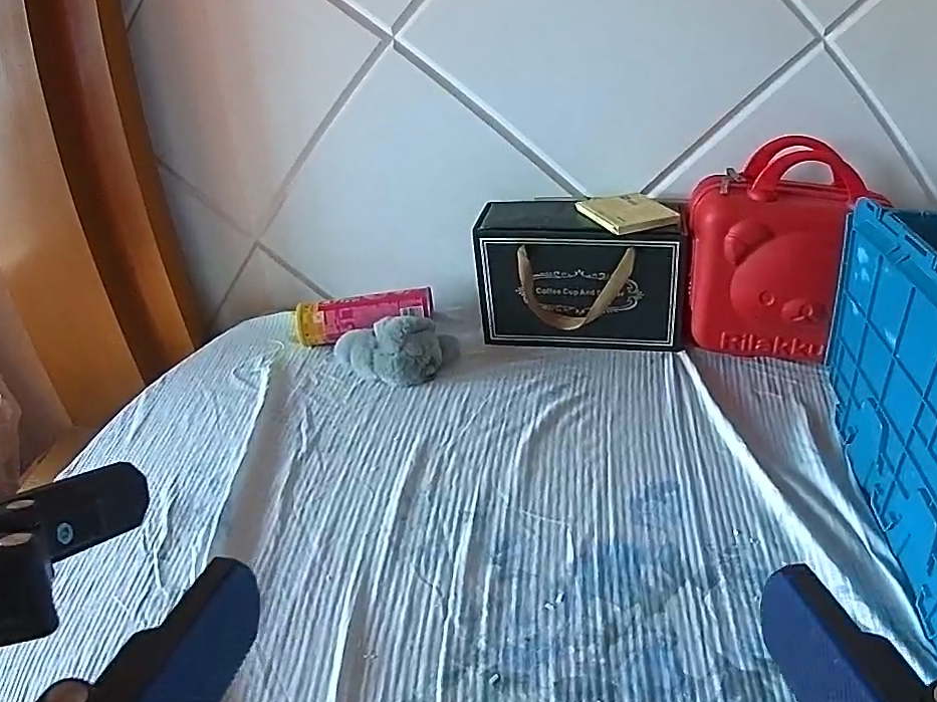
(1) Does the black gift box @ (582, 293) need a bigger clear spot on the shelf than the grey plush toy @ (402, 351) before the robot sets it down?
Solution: yes
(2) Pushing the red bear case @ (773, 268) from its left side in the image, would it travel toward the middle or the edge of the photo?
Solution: the edge
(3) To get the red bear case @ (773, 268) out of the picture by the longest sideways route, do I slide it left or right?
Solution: left
